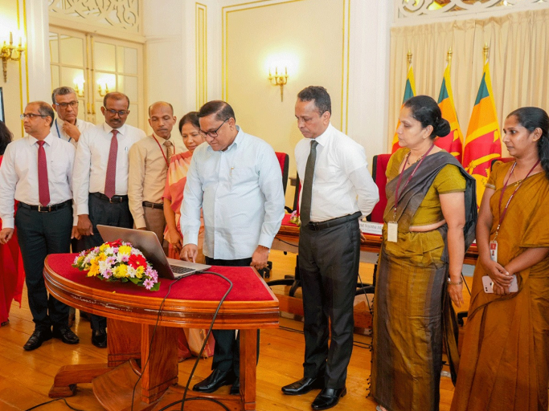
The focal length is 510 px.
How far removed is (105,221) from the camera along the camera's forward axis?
3306mm

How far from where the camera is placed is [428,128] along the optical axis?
2.16 m

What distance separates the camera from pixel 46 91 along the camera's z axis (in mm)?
5447

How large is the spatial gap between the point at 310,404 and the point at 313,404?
0.05m

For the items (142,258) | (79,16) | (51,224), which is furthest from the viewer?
(79,16)

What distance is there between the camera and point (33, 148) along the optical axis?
3243 millimetres

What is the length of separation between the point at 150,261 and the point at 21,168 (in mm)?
1697

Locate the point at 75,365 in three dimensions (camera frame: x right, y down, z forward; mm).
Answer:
(-1015, 817, 2610)

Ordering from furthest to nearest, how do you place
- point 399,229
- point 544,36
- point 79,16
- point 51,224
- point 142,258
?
point 79,16 > point 544,36 > point 51,224 > point 399,229 > point 142,258

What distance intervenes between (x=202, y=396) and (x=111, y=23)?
18.1ft

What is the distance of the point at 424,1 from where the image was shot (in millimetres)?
5635

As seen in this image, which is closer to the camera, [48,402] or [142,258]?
[142,258]

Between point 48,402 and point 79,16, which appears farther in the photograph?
point 79,16

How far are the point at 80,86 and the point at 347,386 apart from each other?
4.99 meters

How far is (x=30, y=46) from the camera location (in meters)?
5.30

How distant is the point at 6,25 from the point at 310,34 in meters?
3.35

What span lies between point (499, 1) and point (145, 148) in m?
4.08

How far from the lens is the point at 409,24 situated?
18.7 ft

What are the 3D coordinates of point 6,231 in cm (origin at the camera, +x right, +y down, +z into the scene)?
(-171, 17, 327)

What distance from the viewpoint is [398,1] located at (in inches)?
227

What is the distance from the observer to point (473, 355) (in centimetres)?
228

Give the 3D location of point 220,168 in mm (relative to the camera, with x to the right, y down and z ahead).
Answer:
(-258, -179, 2451)

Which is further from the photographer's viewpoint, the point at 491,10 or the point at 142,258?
the point at 491,10
